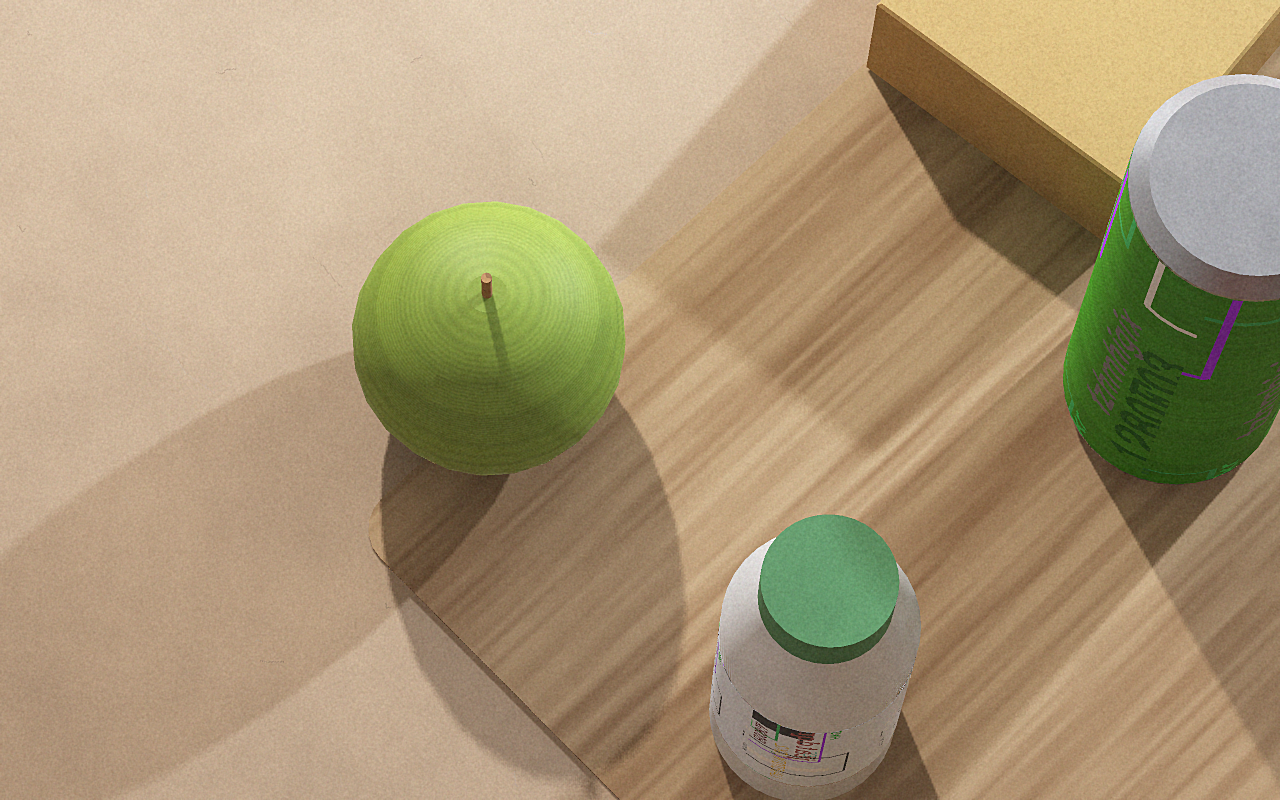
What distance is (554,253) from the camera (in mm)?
996

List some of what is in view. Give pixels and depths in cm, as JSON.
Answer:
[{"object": "can", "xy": [1186, 292], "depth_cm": 92.1}]

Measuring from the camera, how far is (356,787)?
1009 mm

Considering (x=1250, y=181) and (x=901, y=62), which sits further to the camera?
(x=901, y=62)

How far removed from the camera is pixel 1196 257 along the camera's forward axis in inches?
35.96

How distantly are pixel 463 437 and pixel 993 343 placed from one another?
14.2cm

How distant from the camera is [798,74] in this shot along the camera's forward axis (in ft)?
3.52

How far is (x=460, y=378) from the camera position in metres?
0.98

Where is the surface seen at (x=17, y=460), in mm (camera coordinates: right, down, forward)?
(-151, 15, 1035)

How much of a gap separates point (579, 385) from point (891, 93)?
132 mm

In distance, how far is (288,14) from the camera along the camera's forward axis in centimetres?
107.6

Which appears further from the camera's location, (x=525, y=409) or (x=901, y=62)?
(x=901, y=62)

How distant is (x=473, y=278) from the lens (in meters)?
0.99

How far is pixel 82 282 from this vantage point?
1.05 metres

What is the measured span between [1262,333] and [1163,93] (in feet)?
0.37

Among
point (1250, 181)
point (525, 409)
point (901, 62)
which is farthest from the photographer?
point (901, 62)

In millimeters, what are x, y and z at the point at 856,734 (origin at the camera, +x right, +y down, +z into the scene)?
(49, 75, 958)

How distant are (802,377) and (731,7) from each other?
3.98 inches
